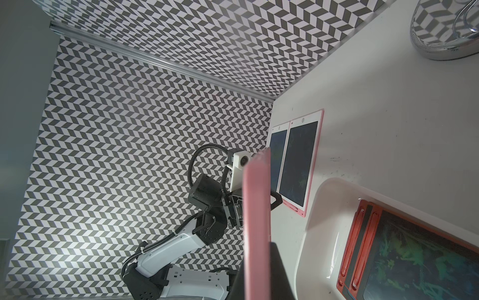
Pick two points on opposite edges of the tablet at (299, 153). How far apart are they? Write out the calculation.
Actual size ≈ 26.0 cm
Edges: (290, 208), (306, 115)
Size in the image = √((306 - 290)² + (208 - 115)²) = 94 px
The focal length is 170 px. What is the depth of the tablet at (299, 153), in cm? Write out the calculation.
Depth = focal length · actual size / size in the image = 170 · 26.0 / 94 = 47.0 cm
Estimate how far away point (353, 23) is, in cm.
38.0
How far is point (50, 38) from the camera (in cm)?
61.8
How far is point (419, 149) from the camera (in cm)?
22.8
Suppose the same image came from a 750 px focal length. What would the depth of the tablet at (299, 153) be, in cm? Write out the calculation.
Depth = focal length · actual size / size in the image = 750 · 26.0 / 94 = 207.4 cm
